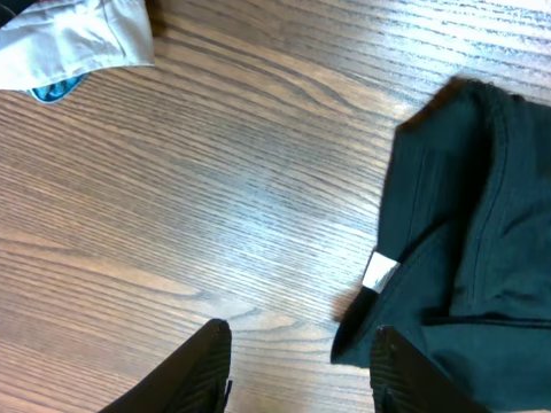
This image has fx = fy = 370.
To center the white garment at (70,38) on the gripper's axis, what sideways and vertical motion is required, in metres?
0.093 m left, then 0.068 m up.
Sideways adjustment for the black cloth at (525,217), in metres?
0.119 m right.
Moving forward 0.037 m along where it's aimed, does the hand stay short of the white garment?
Yep.
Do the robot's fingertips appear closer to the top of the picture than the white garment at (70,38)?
Nope.
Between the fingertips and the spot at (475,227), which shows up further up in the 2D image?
The spot at (475,227).
